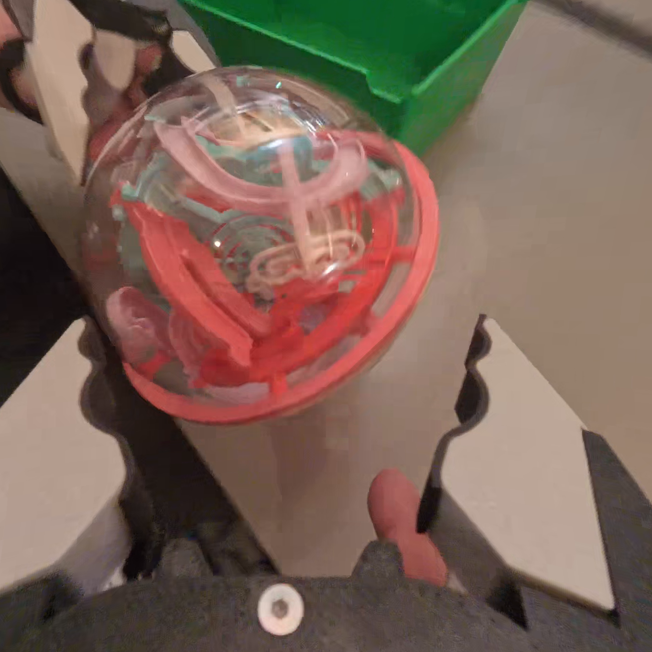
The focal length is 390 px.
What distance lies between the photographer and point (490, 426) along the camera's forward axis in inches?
3.39

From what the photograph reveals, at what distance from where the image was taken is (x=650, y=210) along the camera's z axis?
0.345 meters

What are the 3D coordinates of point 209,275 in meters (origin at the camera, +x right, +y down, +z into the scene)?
(-0.039, -0.016, 0.122)

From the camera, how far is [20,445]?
0.069 meters

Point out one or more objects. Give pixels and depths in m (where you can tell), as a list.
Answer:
- grey table (596, 281): 0.309 m
- maze ball (258, 242): 0.127 m
- green bin (447, 83)

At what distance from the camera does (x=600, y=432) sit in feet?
0.841

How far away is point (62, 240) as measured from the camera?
30.3cm

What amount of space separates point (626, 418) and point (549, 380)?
1.85 inches

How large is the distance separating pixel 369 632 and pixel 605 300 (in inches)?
12.74

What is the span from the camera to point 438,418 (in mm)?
255

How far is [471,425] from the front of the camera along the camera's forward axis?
8.6cm

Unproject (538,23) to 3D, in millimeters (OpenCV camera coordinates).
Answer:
(225, -328, 466)

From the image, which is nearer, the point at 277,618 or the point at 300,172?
the point at 277,618

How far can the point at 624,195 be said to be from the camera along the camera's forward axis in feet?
1.152

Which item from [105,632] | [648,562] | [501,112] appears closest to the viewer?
[105,632]

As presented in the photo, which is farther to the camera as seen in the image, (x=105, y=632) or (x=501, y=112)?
(x=501, y=112)

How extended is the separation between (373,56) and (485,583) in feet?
1.595

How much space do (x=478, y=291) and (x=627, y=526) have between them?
24.8 cm
